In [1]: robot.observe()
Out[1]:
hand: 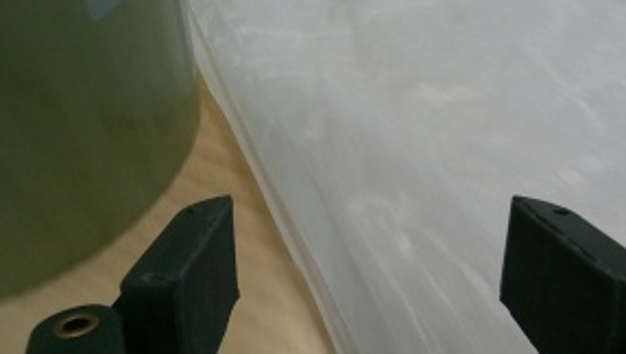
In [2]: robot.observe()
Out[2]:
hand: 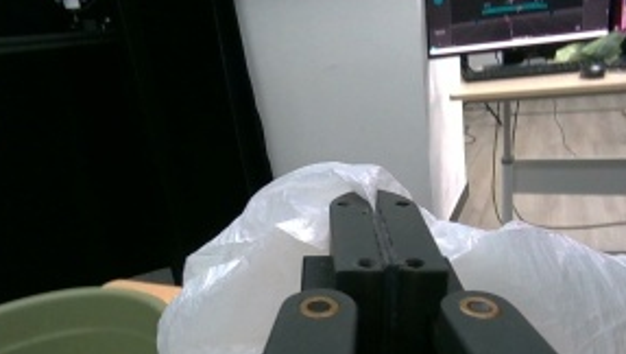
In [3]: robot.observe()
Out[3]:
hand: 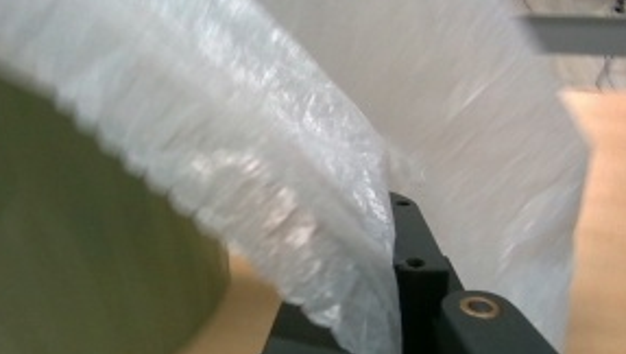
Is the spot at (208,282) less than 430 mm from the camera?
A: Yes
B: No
A
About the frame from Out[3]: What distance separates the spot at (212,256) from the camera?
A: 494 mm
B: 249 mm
B
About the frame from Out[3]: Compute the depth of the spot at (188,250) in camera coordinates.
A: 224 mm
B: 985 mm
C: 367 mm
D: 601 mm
A
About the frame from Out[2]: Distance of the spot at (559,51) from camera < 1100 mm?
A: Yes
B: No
B
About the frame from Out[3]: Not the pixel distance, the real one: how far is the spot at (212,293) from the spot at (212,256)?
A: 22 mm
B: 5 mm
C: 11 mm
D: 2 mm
A
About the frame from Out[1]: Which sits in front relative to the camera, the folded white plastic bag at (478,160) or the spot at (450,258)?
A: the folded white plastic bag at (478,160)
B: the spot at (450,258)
B
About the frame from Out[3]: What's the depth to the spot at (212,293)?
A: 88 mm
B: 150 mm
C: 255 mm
C
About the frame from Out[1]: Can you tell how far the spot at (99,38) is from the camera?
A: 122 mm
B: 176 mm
A
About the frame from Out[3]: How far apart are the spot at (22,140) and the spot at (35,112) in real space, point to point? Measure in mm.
10 mm
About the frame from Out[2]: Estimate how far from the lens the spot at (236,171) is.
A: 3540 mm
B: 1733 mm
B
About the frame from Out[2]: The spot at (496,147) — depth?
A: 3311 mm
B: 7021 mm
A
